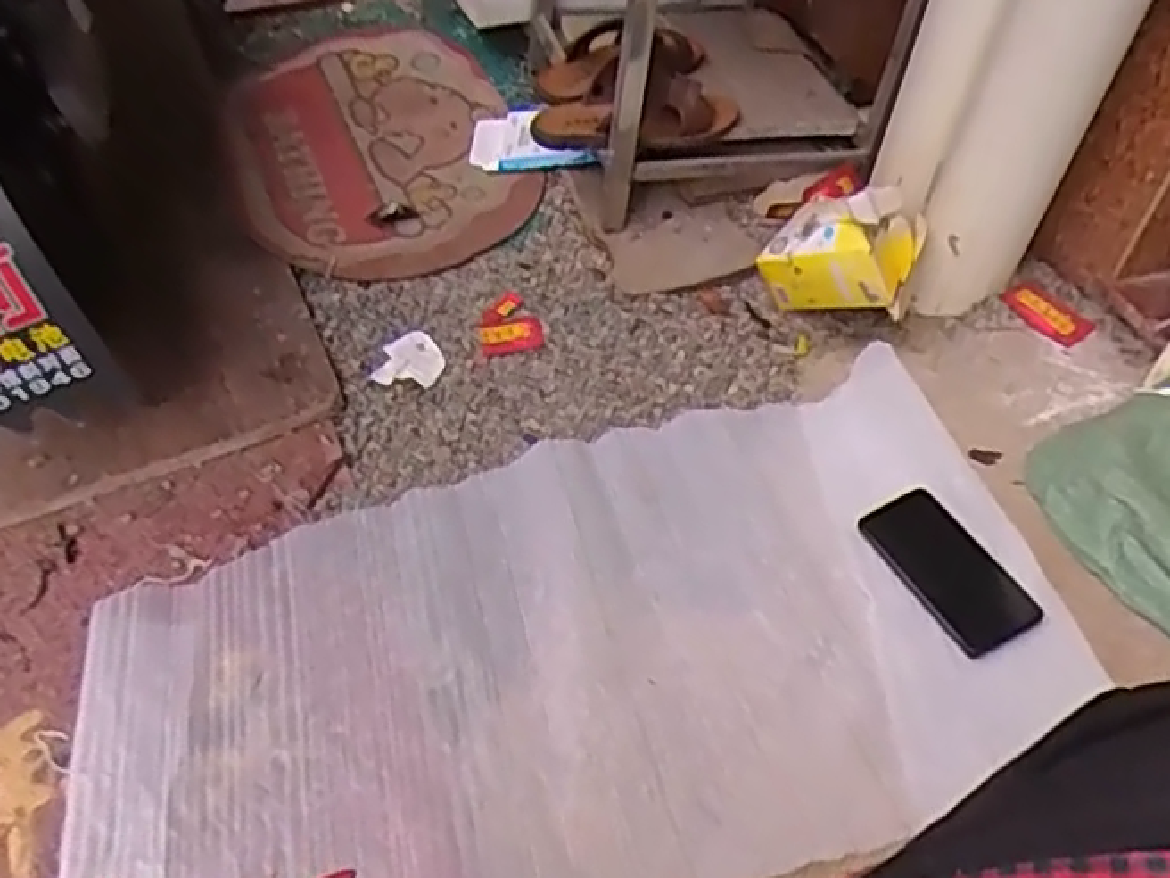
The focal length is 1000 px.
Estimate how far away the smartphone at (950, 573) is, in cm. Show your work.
Edges: (884, 503), (1011, 640)
True size across the line of sight ≈ 16.2 cm
Size in the image = sqrt((1011 - 884)^2 + (640 - 503)^2) = 187 px
Distance = focal length * true size / size in the image = 1000 * 16.2 / 187 = 86.6 cm
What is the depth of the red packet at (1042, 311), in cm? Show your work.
Edges: (1008, 289), (1082, 340)
True size across the line of sight ≈ 9.4 cm
Size in the image = sqrt((1082 - 1008)^2 + (340 - 289)^2) = 90 px
Distance = focal length * true size / size in the image = 1000 * 9.4 / 90 = 104.4 cm
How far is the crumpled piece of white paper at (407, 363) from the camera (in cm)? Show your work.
Edges: (372, 372), (443, 372)
True size across the line of sight ≈ 7.7 cm
Size in the image = 443 - 372 = 71 px
Distance = focal length * true size / size in the image = 1000 * 7.7 / 71 = 108.5 cm
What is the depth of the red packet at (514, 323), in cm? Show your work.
Edges: (477, 327), (543, 327)
True size across the line of sight ≈ 7.3 cm
Size in the image = 543 - 477 = 66 px
Distance = focal length * true size / size in the image = 1000 * 7.3 / 66 = 110.6 cm
